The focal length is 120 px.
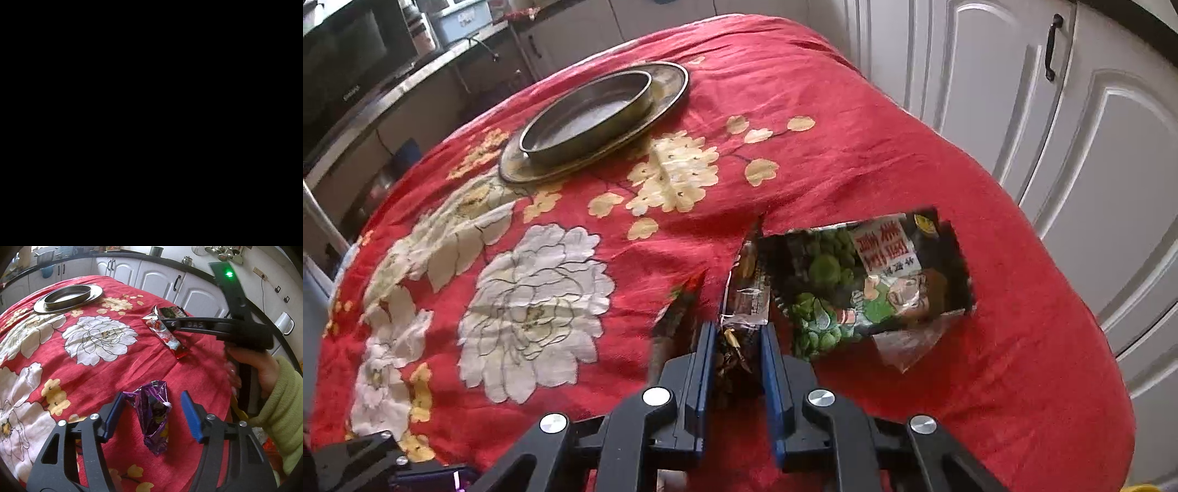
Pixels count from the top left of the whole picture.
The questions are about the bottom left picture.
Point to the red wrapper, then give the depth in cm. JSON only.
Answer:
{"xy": [166, 335], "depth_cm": 18.2}

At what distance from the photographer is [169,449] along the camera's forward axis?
90mm

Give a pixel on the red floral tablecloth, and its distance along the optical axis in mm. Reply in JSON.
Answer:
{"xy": [85, 367], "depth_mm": 118}

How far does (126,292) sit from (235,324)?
0.286m

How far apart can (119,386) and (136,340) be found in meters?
0.078

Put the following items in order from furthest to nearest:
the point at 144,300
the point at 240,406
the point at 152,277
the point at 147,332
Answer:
the point at 152,277, the point at 144,300, the point at 147,332, the point at 240,406

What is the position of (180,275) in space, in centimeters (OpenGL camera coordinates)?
(19.0, 60.0, -58.1)

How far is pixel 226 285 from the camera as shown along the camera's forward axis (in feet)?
0.283

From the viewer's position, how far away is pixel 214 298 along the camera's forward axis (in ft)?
1.820

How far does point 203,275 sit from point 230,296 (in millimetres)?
662

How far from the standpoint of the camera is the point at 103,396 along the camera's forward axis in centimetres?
10.7

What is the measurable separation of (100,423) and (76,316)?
0.186m

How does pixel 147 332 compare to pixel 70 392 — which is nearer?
pixel 70 392

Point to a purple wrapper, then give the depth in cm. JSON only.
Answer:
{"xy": [153, 416], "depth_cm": 8.7}

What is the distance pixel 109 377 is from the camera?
0.123 metres

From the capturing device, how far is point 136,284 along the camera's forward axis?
814mm

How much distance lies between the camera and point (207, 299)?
581mm

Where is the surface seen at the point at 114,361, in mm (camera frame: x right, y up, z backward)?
(-45, 6, -137)

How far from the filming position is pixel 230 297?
0.294ft

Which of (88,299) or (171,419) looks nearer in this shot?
(171,419)
